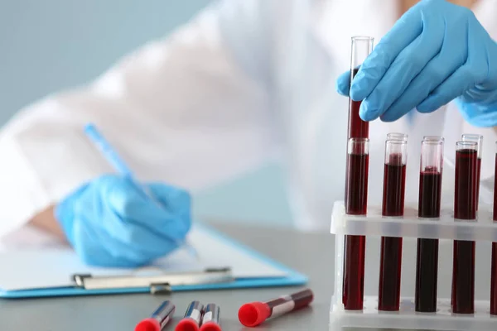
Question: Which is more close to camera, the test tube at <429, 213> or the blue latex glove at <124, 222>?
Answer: Going with the test tube.

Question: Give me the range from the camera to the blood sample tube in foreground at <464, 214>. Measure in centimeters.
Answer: Maybe 64.7 cm.

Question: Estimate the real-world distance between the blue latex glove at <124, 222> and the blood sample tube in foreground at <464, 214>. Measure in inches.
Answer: About 11.0 in.

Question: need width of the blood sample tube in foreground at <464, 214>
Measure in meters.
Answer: Looks like 0.012 m.

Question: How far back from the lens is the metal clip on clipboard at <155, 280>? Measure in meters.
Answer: 0.768 m or so.

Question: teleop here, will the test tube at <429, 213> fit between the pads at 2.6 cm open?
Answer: yes

